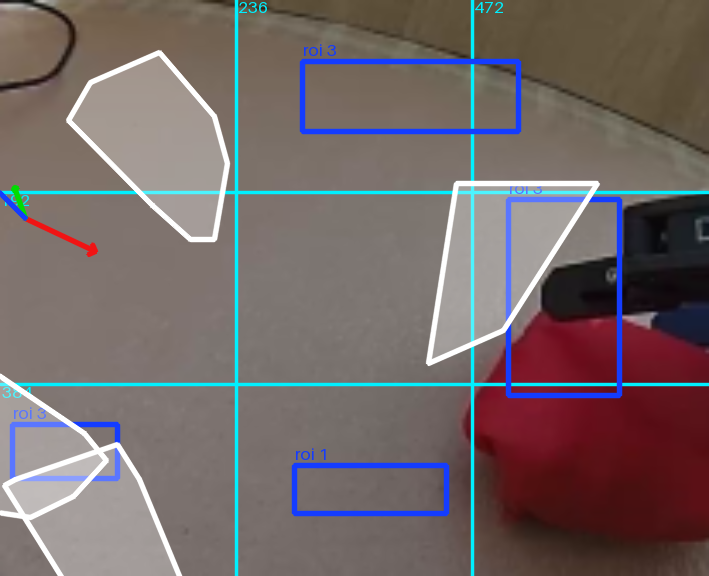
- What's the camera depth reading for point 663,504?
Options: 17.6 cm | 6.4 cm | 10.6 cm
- 17.6 cm
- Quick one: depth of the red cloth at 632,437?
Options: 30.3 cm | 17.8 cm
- 17.8 cm
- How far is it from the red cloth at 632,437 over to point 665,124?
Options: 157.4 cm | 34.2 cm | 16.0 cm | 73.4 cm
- 34.2 cm
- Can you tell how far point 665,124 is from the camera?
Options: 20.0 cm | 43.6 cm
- 43.6 cm
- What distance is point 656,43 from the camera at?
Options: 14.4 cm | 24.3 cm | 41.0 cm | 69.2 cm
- 41.0 cm
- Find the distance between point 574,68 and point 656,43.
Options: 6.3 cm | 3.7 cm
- 6.3 cm
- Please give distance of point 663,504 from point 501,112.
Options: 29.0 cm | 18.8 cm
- 29.0 cm
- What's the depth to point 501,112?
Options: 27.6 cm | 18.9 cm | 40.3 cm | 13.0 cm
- 40.3 cm
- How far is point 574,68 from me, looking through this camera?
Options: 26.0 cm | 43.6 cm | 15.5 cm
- 43.6 cm
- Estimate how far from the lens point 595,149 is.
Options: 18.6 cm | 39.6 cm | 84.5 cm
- 39.6 cm
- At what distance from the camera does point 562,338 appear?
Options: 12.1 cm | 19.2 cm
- 19.2 cm
